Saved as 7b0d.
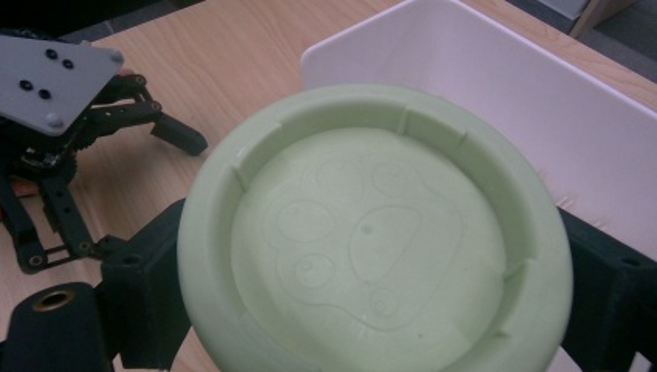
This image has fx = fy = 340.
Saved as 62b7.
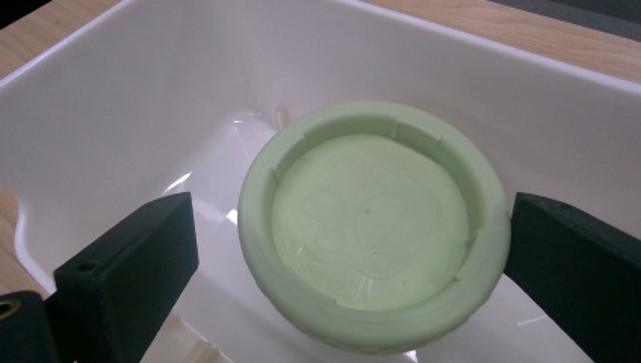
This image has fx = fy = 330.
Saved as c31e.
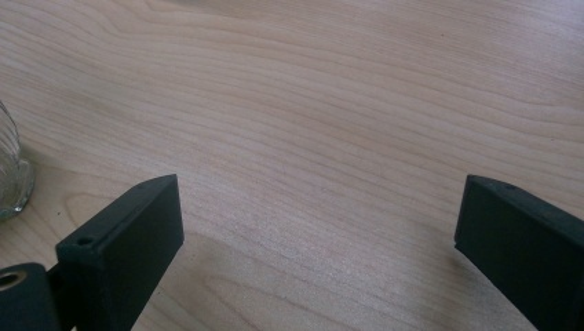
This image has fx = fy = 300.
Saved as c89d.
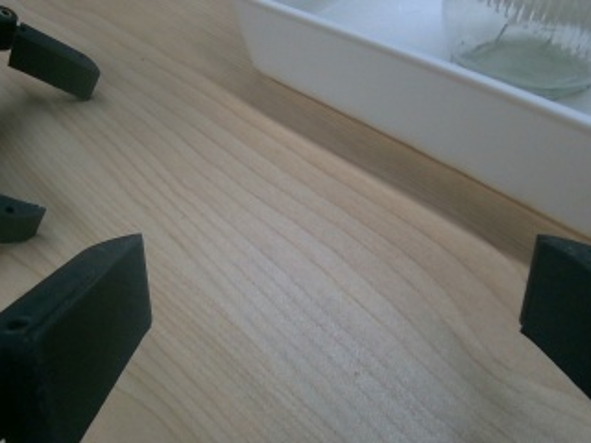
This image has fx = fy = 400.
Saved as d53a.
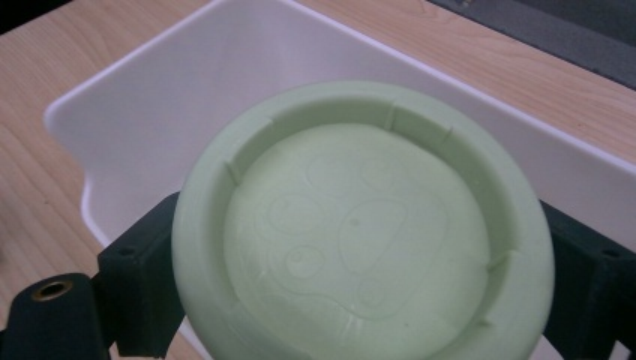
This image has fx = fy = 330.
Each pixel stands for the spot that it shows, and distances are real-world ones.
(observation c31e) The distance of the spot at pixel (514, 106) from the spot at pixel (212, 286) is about 15 centimeters.
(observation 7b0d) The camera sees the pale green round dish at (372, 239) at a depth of 7 centimeters.
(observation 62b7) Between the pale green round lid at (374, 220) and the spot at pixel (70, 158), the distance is 13 centimeters.
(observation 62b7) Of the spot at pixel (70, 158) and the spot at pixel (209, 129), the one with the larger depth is the spot at pixel (209, 129).
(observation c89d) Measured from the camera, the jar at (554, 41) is 14 centimeters away.
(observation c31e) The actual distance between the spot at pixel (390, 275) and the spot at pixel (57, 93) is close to 17 centimeters.
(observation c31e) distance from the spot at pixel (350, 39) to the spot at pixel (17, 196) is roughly 16 centimeters
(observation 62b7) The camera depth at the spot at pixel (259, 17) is 16 centimeters.
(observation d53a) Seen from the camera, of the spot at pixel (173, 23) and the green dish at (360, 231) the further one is the spot at pixel (173, 23).
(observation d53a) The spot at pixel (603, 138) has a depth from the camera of 23 centimeters.
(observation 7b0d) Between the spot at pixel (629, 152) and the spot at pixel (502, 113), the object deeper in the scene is the spot at pixel (502, 113).
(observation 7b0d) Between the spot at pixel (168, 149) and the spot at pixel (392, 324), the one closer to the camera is the spot at pixel (392, 324).
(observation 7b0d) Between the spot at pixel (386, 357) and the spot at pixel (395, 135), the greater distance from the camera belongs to the spot at pixel (395, 135).
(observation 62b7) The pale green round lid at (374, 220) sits 10 centimeters from the camera.
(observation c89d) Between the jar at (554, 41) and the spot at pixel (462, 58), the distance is 4 centimeters.
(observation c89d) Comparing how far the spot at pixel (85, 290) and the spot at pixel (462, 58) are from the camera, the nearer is the spot at pixel (85, 290).
